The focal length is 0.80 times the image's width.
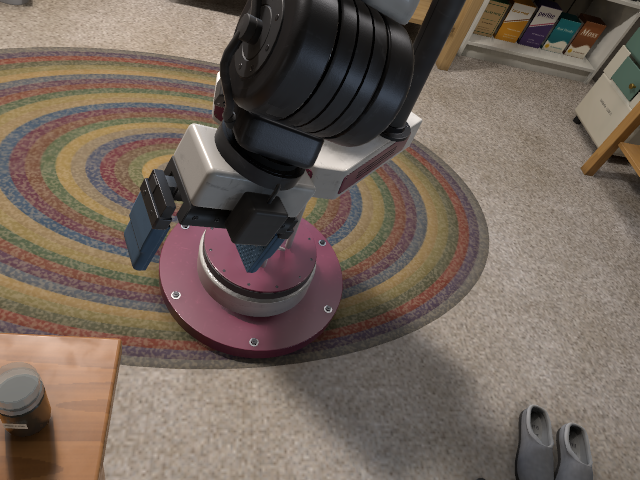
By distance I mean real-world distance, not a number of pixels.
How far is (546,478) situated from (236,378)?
87.1 cm

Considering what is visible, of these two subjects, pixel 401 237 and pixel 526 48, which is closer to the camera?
pixel 401 237

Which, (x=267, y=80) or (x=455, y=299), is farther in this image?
(x=455, y=299)

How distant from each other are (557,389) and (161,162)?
1.516m

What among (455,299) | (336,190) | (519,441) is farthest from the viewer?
(455,299)

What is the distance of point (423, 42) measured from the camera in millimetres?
915

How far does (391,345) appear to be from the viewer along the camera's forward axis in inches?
62.08

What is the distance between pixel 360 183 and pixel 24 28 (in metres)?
1.478

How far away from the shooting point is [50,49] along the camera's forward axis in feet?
6.620

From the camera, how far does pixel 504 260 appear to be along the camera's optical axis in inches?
77.08

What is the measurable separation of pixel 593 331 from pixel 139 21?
89.02 inches

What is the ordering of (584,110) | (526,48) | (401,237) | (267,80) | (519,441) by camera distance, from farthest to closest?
(526,48)
(584,110)
(401,237)
(519,441)
(267,80)

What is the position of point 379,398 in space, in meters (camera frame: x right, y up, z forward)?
(0.168, -0.447, 1.454)

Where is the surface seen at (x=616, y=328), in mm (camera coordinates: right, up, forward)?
(1088, -325, 1889)

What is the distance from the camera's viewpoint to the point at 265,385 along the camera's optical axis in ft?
4.550

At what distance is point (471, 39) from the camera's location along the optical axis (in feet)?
9.492

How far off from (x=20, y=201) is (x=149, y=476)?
2.975 ft

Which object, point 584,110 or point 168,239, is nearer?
point 168,239

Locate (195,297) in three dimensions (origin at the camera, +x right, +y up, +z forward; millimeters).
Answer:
(-350, -162, 1447)

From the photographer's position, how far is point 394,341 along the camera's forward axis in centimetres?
158.9

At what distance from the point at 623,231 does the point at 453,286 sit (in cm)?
102.8

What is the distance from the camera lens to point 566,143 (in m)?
2.645

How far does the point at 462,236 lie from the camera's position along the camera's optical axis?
1.978 meters
